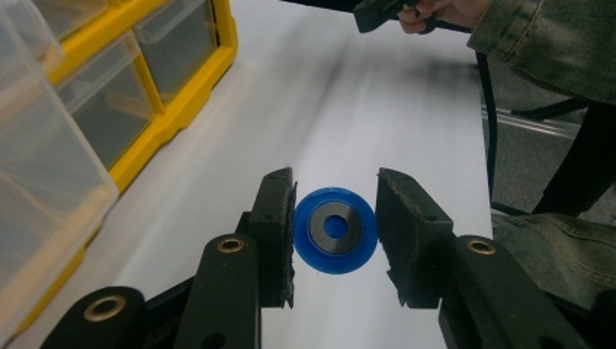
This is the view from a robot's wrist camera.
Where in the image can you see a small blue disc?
[334, 231]

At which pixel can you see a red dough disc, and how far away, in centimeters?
I don't see the red dough disc anywhere in the frame.

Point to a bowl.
I can't find the bowl in this picture.

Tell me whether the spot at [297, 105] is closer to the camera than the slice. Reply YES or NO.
I'd need a view that shows the slice, and this one doesn't.

